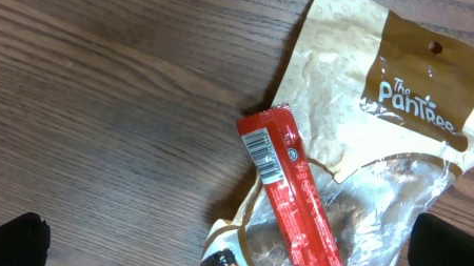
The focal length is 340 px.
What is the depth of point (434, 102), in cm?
19.6
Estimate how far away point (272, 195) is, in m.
0.204
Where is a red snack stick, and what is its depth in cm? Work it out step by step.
Location: (269, 131)
Edges: (277, 218), (320, 200)
Size in the image = sqrt((320 - 277)^2 + (218 - 200)^2) = 47 px
Physical size ≈ 2.7 cm
Depth = focal length * physical size / size in the image = 340 * 2.7 / 47 = 19.5 cm
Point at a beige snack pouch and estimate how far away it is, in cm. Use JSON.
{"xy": [409, 105], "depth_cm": 19.3}
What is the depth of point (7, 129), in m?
0.224
